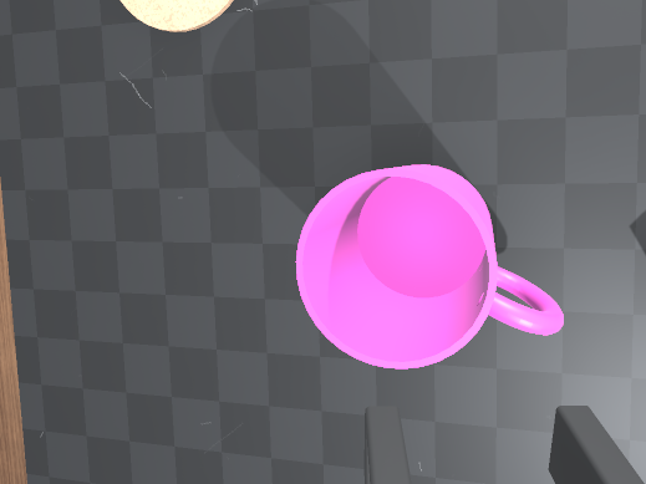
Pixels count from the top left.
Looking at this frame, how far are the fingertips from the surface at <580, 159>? approx 21.9cm
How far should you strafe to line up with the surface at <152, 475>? Close to 16.4cm to the left.
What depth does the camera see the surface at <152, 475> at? About 38.4cm.
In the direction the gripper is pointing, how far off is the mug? Approx. 20.0cm.
